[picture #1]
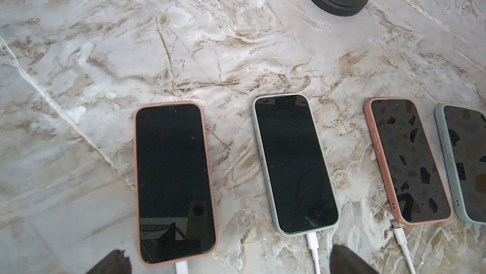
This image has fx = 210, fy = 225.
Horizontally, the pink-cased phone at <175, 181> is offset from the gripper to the left.
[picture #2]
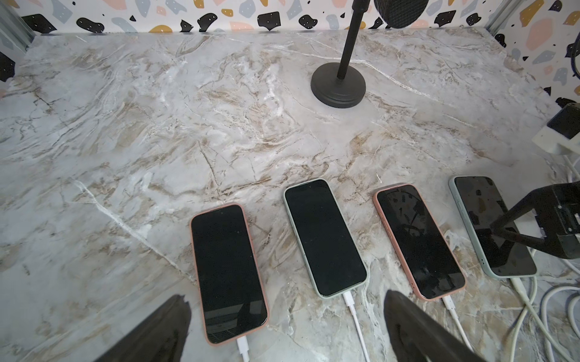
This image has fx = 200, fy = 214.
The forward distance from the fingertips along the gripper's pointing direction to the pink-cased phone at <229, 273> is 11.5 centimeters.
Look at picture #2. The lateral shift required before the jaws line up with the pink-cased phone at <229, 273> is 6.9 centimeters to the left.
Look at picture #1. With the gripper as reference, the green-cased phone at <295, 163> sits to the right.
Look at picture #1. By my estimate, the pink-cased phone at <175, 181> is 20.7 centimeters from the camera.
